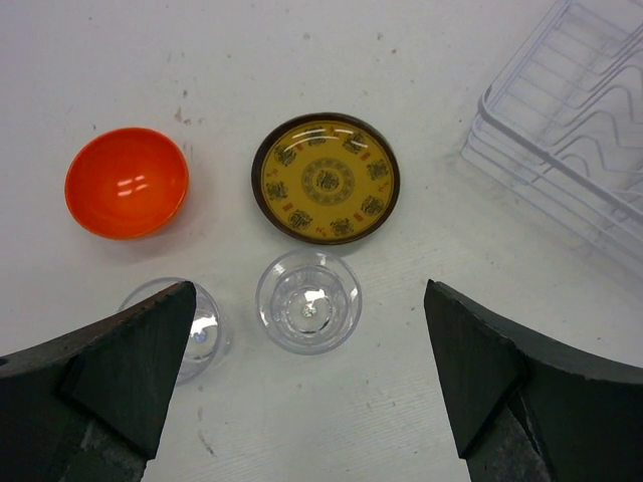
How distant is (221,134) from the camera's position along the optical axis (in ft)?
1.439

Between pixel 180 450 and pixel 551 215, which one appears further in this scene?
pixel 551 215

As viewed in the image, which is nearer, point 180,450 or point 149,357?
point 149,357

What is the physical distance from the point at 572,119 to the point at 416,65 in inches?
7.73

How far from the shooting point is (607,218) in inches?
16.93

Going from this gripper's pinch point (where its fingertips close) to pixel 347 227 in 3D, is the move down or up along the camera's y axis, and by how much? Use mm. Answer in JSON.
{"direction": "up", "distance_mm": 41}

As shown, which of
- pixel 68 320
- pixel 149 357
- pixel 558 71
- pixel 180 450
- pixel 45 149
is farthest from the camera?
pixel 558 71

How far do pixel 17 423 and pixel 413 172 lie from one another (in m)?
0.414

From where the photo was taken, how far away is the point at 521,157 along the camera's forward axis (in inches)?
17.54

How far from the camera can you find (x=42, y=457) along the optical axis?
0.229 feet

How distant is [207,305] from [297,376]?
11.3 centimetres

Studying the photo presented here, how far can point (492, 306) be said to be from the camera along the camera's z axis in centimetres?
39.9

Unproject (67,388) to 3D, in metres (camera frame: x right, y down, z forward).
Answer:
(-0.051, 0.028, 0.075)

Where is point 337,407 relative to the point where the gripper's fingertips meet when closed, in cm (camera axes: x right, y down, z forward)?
(1.7, 12.9, 22.0)

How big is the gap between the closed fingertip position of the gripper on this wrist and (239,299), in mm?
258

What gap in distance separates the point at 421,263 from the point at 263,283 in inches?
6.44

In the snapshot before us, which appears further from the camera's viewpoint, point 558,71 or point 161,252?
point 558,71

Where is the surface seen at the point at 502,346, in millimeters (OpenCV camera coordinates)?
(39, 23, 86)

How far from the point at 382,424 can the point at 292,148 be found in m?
0.291

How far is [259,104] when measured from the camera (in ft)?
1.476

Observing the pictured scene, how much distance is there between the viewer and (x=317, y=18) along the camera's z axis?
1.595ft

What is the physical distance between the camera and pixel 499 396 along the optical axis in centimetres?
8.7

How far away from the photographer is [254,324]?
0.385 m

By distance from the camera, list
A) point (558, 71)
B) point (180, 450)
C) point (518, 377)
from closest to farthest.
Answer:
point (518, 377) → point (180, 450) → point (558, 71)

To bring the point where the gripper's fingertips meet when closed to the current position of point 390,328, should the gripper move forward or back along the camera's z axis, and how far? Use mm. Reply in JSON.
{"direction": "forward", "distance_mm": 241}

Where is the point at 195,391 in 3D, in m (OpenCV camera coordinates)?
(-0.125, 0.139, 0.367)

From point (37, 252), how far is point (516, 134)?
470mm
